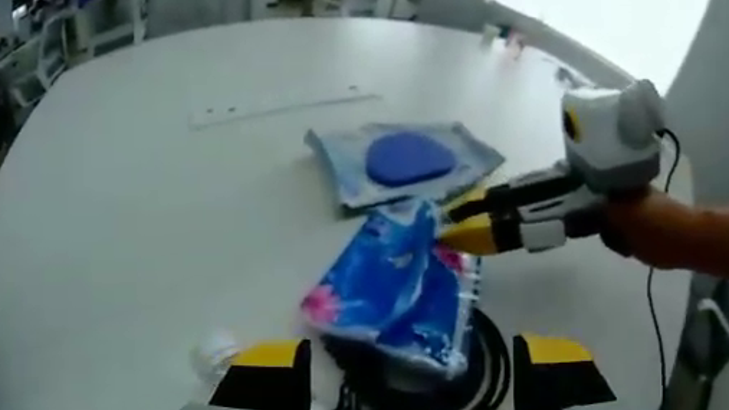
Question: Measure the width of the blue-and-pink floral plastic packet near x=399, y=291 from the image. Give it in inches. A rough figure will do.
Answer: About 4 inches, judging by the image.

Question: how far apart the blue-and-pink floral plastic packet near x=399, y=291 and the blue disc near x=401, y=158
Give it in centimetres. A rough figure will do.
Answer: That's roughly 18 centimetres.

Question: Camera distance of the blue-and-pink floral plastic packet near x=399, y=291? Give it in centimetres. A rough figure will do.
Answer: About 20 centimetres.

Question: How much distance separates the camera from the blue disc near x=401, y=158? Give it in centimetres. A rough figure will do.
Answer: I'd say 33 centimetres.

